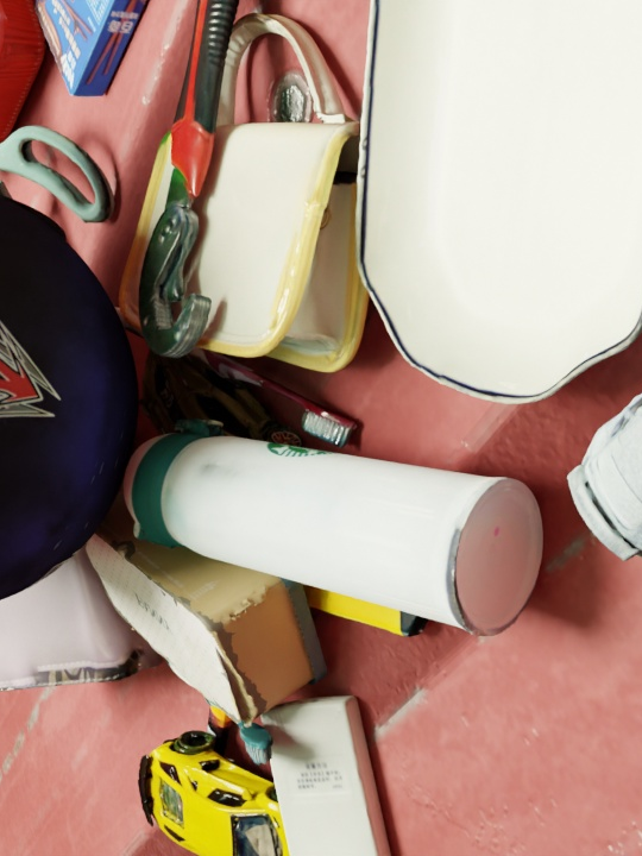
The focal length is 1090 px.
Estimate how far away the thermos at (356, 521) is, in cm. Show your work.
Edges: (124, 500), (541, 563)
Actual size across the line of sight ≈ 20.5 cm
Size in pixels = √((541 - 124)² + (563 - 500)²) = 422 px
Distance = focal length · actual size / size in pixels = 1090 · 20.5 / 422 = 53.0 cm
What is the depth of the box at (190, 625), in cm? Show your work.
Edges: (106, 518), (321, 677)
Actual size across the line of sight ≈ 15.6 cm
Size in pixels = √((321 - 106)² + (677 - 518)²) = 267 px
Distance = focal length · actual size / size in pixels = 1090 · 15.6 / 267 = 63.7 cm
